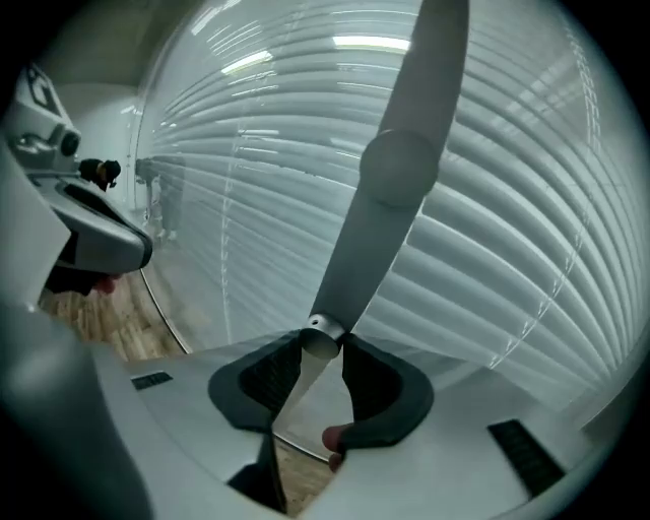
the wand at [391, 193] z-depth - 69 mm
closer: point [427, 208] or point [263, 140] - point [427, 208]
point [198, 144] distance from lens - 183 mm
nearest pick (point [332, 284], point [381, 320]) - point [332, 284]
line length the wand at [391, 193] to point [332, 284] - 62 mm
camera-to-point [446, 196] distance - 79 mm
